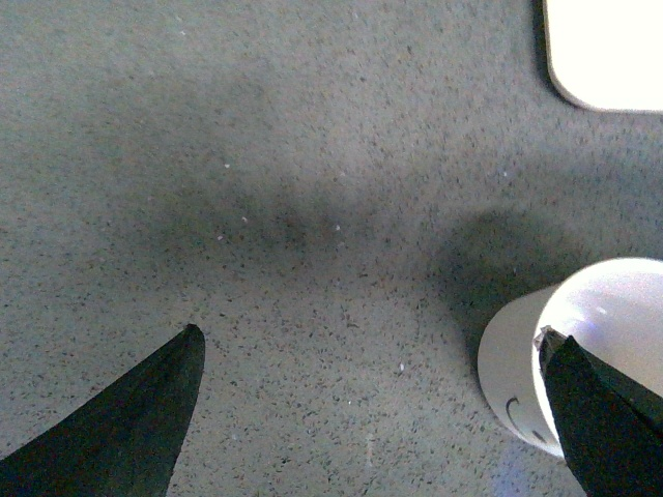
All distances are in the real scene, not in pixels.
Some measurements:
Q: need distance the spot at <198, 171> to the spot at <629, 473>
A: about 27.2 centimetres
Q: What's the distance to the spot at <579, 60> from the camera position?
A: about 29.8 centimetres
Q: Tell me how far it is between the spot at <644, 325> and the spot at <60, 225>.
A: about 35.1 centimetres
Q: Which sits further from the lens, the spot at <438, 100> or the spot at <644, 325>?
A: the spot at <438, 100>
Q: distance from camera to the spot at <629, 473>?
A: about 7.4 centimetres
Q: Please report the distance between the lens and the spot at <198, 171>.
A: about 28.3 centimetres
